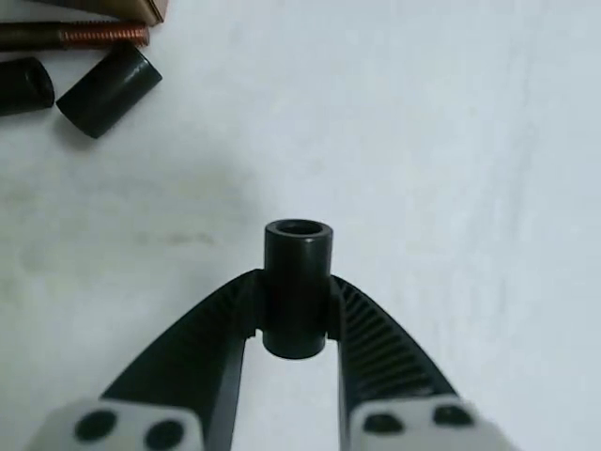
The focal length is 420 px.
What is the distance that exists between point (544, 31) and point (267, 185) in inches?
5.27

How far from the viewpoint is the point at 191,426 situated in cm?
7.4

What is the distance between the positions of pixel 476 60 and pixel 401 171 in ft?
0.184

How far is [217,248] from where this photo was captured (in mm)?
168

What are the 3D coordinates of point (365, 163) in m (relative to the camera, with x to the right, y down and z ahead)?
(0.024, -0.026, 0.173)

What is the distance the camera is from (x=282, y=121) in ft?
0.558

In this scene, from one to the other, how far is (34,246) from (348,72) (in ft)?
0.462

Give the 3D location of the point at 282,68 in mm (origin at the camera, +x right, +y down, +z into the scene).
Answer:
(-10, -63, 170)

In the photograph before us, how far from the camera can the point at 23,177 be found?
163 millimetres

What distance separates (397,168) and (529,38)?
79mm

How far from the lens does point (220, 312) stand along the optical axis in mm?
115

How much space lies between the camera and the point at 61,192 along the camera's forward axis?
0.537 ft

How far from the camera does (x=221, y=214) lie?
168mm

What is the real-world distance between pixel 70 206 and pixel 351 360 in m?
0.128

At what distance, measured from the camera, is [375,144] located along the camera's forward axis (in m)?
0.173

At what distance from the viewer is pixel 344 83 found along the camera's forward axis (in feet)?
0.565

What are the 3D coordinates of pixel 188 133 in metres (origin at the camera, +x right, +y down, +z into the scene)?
(-0.047, -0.036, 0.167)

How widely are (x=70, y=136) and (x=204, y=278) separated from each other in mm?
75
